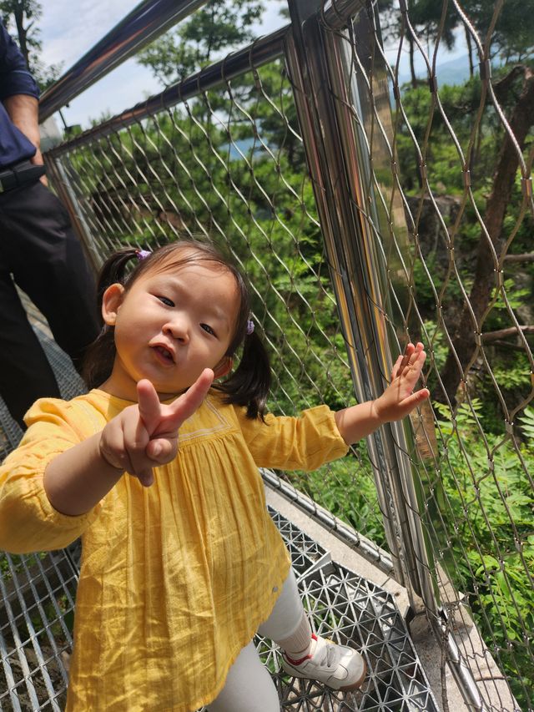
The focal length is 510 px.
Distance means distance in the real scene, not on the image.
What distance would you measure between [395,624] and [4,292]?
1.38 metres

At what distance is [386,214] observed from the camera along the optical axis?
875 millimetres

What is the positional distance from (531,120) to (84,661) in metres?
4.04

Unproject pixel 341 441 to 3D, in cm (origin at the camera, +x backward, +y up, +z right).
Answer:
(-98, -16, 14)

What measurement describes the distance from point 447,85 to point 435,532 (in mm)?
5722

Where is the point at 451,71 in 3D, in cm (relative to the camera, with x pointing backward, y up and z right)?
(-446, 249, 162)

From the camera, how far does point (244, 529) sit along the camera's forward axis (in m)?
0.91

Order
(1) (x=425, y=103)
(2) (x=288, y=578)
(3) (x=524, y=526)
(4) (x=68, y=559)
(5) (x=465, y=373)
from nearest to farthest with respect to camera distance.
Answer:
(5) (x=465, y=373), (2) (x=288, y=578), (4) (x=68, y=559), (3) (x=524, y=526), (1) (x=425, y=103)

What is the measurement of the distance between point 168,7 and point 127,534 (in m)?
0.96

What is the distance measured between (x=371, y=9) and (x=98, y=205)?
171cm

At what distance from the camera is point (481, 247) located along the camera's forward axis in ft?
14.1

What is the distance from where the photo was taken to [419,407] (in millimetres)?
1051

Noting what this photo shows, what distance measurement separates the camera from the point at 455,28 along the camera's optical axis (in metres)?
4.58

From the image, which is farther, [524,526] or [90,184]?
[90,184]

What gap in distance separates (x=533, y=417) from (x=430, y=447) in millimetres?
1163

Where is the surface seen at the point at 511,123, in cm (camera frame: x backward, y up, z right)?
(-366, 167, 175)

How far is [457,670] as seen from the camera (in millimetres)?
1167

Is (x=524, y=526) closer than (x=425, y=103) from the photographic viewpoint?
Yes

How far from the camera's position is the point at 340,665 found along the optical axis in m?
1.14

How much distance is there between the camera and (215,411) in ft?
3.19

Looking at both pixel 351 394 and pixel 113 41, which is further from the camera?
pixel 351 394

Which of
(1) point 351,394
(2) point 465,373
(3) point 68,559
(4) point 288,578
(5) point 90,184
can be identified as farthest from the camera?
(1) point 351,394

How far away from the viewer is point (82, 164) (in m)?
2.17
